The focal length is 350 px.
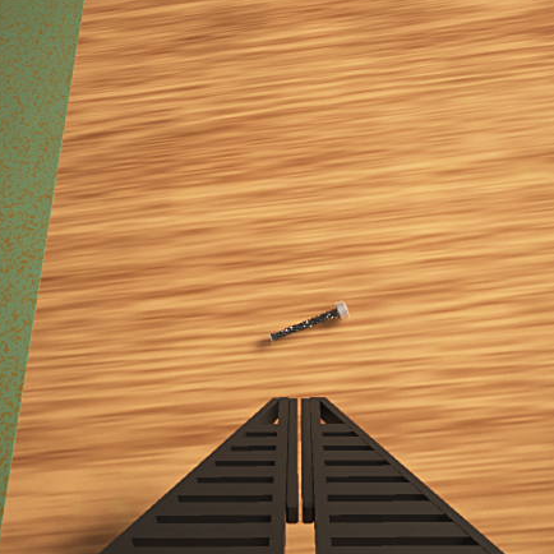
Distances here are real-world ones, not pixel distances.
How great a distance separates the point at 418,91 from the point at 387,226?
81 mm

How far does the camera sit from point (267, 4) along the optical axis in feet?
0.699

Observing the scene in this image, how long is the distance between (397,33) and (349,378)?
0.623 feet

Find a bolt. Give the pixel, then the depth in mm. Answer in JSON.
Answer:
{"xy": [313, 321], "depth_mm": 143}

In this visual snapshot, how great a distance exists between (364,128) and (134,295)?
138mm

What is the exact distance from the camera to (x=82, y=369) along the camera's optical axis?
0.154m

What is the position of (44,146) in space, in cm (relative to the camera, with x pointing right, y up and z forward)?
(-12.4, 7.0, 19.6)

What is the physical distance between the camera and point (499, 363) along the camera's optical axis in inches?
5.26

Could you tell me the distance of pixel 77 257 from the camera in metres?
0.172

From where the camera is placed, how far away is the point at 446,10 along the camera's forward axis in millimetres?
196

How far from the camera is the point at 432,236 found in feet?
0.504

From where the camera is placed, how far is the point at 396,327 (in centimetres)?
14.3

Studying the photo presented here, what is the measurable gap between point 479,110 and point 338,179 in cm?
8.1

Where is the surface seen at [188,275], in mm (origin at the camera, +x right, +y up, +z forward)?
(-40, 1, 162)

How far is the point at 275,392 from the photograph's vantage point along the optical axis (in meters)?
0.141
